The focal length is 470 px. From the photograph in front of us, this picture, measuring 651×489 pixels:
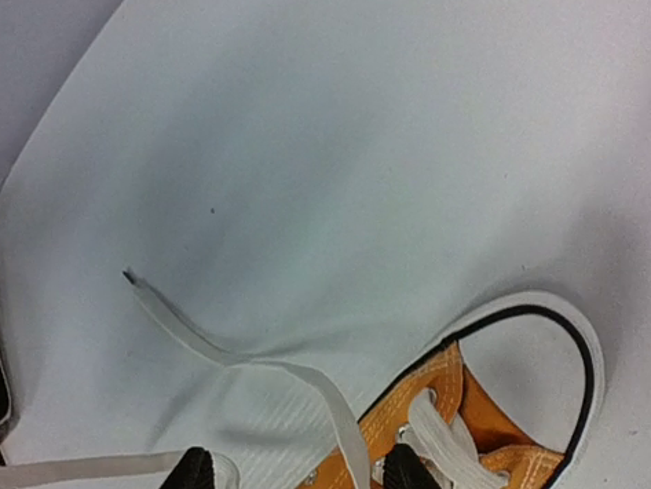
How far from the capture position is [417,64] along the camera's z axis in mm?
275

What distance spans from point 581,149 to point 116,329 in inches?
12.92

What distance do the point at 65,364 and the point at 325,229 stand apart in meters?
0.252

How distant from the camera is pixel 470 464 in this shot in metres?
0.146

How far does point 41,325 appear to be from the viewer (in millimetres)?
376

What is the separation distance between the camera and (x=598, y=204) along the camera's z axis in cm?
20.7

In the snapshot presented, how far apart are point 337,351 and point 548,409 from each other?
4.63 inches

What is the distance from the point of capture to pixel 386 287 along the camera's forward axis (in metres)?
0.246

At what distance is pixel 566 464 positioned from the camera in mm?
156

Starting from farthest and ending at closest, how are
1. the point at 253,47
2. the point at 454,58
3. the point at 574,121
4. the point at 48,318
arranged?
the point at 48,318, the point at 253,47, the point at 454,58, the point at 574,121

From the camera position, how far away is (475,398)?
6.68 inches

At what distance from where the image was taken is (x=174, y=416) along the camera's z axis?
0.283 m

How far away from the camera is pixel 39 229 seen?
421mm

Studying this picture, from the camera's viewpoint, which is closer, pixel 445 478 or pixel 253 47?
pixel 445 478

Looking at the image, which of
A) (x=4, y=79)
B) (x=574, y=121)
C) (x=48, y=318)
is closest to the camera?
(x=574, y=121)

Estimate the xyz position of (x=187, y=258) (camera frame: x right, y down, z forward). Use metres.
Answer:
(-0.093, 0.010, 0.314)

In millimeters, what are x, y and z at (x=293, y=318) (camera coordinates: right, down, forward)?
(-18, 42, 265)

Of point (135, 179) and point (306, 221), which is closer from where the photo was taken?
point (306, 221)

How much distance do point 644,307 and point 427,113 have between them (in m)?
0.158

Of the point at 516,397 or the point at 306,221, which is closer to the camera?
the point at 516,397

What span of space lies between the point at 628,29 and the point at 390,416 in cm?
24.7

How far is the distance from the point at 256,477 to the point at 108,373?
0.483 feet

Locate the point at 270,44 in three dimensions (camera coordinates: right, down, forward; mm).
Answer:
(-41, -152, 339)
